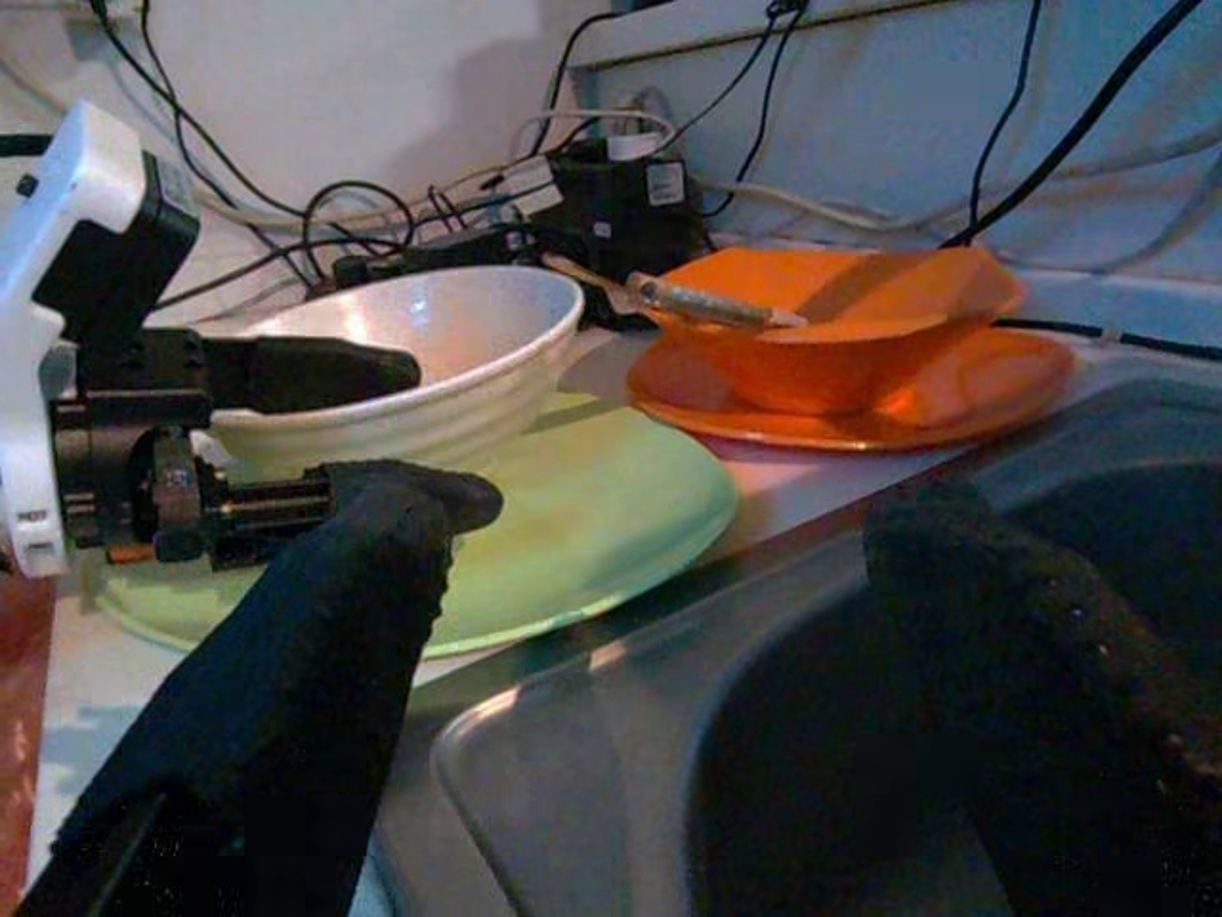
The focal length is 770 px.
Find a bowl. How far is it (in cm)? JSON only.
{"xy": [850, 287], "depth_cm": 46.0}
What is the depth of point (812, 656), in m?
0.25
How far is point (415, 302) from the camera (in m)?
0.37
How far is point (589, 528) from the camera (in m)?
0.29
